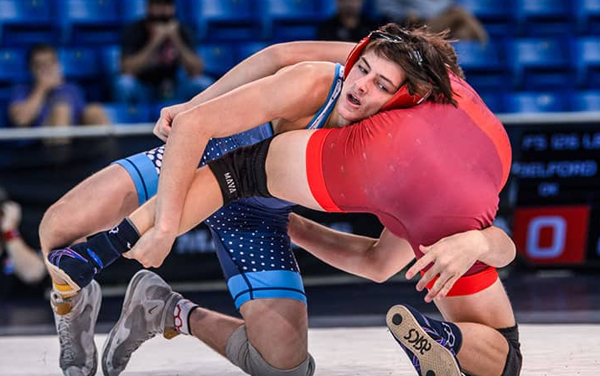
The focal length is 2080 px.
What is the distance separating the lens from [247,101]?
5485mm

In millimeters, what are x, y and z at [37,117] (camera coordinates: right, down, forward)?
(-1544, -411, 12235)

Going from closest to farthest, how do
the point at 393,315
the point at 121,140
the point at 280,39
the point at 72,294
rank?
the point at 393,315
the point at 72,294
the point at 121,140
the point at 280,39

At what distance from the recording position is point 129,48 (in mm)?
13220

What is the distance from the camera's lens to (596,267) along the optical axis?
12.2 meters

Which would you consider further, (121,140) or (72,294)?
(121,140)

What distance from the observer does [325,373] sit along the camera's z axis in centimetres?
657

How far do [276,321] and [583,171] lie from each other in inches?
227

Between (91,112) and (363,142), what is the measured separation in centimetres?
716

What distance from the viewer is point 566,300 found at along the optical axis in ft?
33.7

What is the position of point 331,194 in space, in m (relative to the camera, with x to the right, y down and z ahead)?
(0.08, 0.02, 5.52)

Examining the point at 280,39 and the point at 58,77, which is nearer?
the point at 58,77

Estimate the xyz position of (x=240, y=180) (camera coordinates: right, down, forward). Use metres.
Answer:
(-0.16, -0.02, 5.72)

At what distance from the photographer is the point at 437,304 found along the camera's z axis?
593 centimetres

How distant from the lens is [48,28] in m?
14.3

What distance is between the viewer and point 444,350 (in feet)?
16.8

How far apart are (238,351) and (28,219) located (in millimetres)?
4706

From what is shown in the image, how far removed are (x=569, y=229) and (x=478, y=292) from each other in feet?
21.3

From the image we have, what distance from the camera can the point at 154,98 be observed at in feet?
43.9

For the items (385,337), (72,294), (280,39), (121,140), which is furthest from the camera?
(280,39)

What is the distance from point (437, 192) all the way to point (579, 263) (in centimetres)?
700

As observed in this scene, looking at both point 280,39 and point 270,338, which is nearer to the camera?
point 270,338

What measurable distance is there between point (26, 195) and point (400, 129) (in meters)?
5.86
